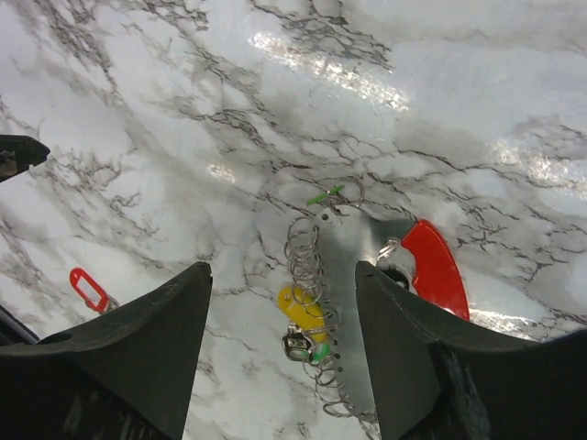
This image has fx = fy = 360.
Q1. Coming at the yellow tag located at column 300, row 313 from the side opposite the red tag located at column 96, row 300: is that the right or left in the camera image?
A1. Right

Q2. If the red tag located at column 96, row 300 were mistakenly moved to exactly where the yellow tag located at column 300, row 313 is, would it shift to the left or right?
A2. Right

